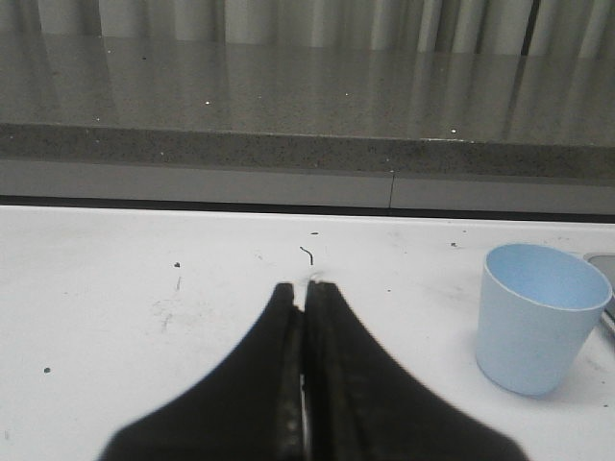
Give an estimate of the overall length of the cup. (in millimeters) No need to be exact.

103 mm

